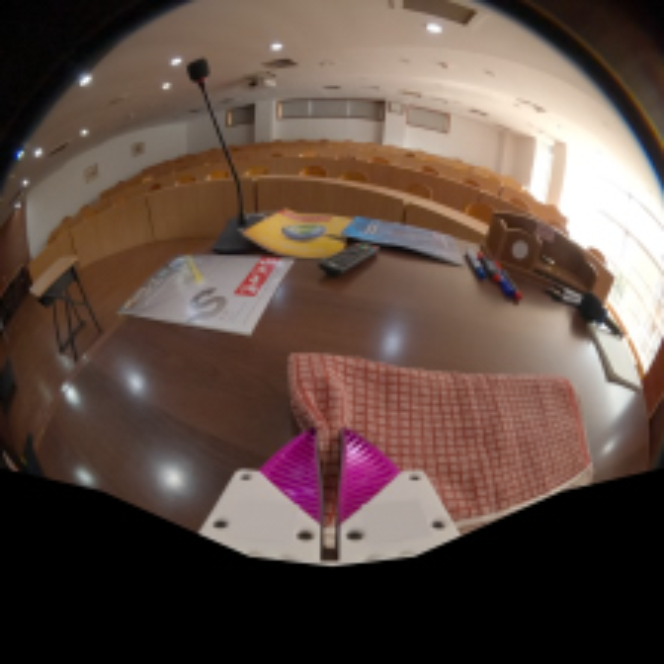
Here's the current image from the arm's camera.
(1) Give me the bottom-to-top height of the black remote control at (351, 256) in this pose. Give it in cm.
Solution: I'd say 2.4 centimetres.
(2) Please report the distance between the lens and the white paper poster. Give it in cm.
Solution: I'd say 38.2 centimetres.
